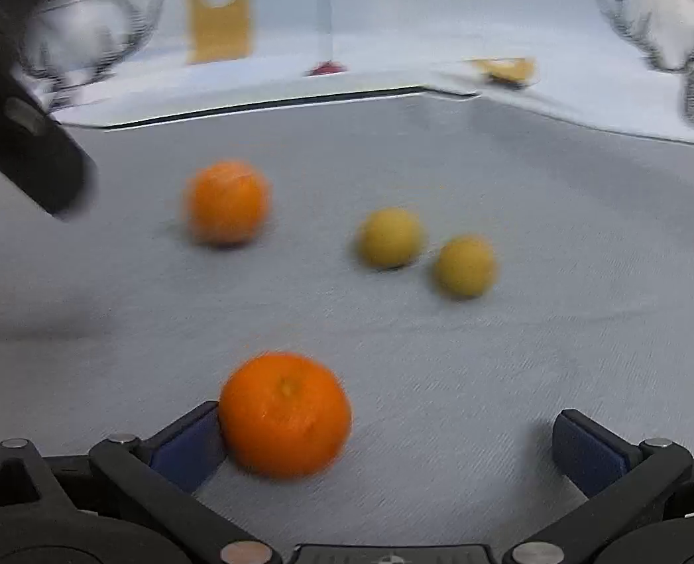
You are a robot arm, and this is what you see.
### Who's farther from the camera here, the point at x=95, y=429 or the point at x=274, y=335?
The point at x=274, y=335

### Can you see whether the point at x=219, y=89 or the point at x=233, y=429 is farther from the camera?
The point at x=219, y=89

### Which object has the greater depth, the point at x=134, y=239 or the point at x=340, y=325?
The point at x=134, y=239

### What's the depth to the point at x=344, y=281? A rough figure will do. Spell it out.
Eight inches

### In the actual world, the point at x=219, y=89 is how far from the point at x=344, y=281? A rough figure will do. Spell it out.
Ten inches

